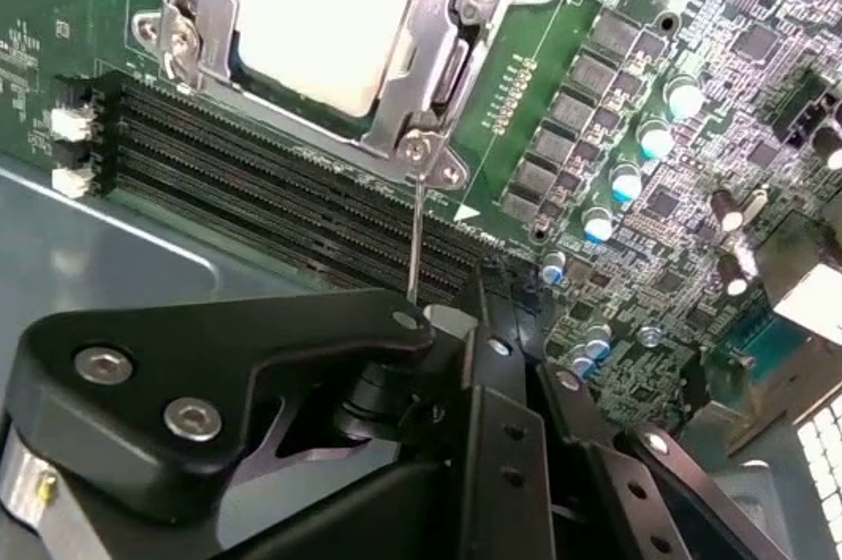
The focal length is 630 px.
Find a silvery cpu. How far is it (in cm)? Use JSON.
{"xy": [320, 29], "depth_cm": 15.9}
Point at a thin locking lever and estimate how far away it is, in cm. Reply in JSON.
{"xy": [417, 222], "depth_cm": 19.1}
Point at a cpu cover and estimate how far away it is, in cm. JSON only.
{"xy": [445, 62], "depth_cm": 16.2}
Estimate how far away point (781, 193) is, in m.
0.172
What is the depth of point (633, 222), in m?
0.185
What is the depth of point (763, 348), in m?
0.194
